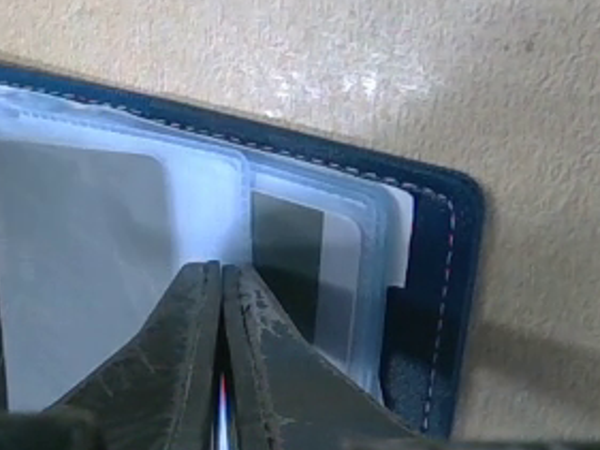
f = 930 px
<question>Quick check: how far is the card holder near (447, 250) from the grey credit card near (75, 250)?</question>
<answer>Approximately 6.7 centimeters.</answer>
<question>depth check: the grey credit card near (75, 250) beyond pixel (466, 195)? Answer yes or no.</question>
<answer>yes</answer>
<question>please estimate depth for the card holder near (447, 250)</question>
<answer>Maybe 13.9 centimeters.</answer>
<question>Find the distance between pixel (238, 374) and the camera.</question>
<answer>Maybe 10.0 centimeters.</answer>
<question>Check which of pixel (411, 77) and pixel (56, 126) is farther from the camera.</question>
<answer>Pixel (56, 126), by depth.</answer>
